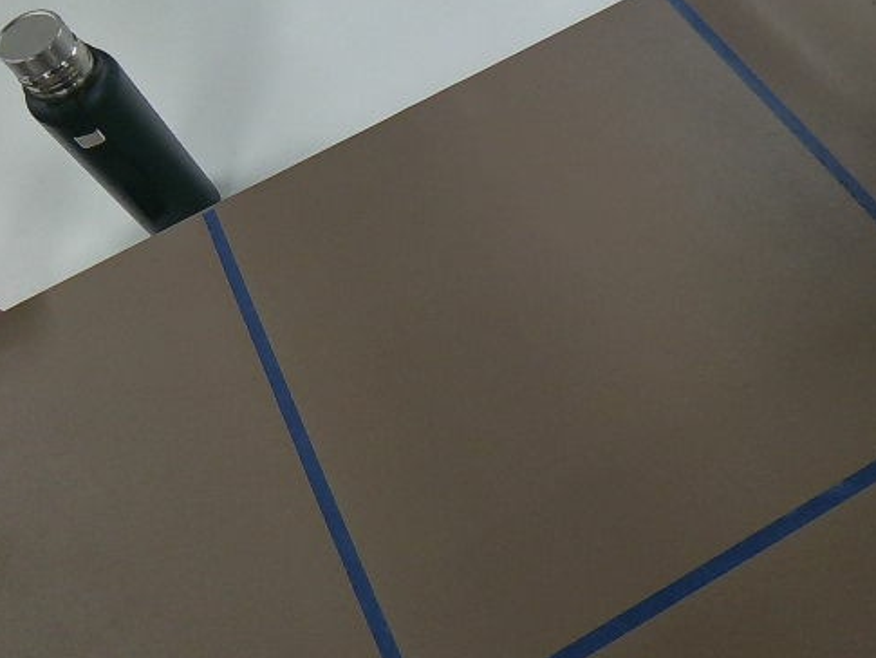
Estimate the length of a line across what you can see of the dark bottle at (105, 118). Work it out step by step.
True size ≈ 6.9 cm
Endpoints: (67, 152), (137, 91)
Apparent size = sqrt((137 - 67)^2 + (152 - 91)^2) = 93 px
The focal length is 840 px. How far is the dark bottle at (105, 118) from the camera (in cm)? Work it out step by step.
Depth = focal length * true size / apparent size = 840 * 6.9 / 93 = 62.3 cm
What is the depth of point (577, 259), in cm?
57.5
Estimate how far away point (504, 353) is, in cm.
55.0
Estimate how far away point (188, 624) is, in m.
0.50
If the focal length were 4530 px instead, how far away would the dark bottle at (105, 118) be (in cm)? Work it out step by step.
Depth = focal length * true size / apparent size = 4530 * 6.9 / 93 = 336.1 cm
